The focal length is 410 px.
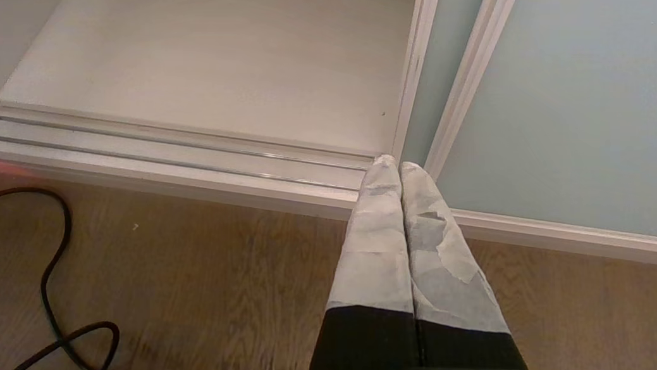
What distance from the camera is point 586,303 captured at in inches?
25.42

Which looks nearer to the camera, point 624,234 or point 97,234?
point 624,234

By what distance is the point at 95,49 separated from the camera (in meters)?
0.807

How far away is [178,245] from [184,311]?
0.367 ft

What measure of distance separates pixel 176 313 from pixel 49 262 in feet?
0.768

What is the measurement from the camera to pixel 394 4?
2.766ft

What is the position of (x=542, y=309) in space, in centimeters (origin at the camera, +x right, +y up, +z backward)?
(35.4, -20.6, -64.3)

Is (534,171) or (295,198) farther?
(295,198)

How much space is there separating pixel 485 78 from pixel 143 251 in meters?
0.603

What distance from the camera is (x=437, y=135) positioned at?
485 millimetres

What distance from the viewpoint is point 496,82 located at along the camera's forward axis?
38.0 centimetres

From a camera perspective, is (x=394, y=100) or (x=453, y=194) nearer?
(x=453, y=194)

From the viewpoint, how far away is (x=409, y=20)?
2.701ft

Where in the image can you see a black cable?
[45, 283]

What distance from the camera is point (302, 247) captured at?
0.702 metres

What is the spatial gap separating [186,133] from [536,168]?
561 mm

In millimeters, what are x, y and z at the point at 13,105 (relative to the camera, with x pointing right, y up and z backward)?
(-553, 139, -760)

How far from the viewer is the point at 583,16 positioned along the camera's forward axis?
1.002 feet
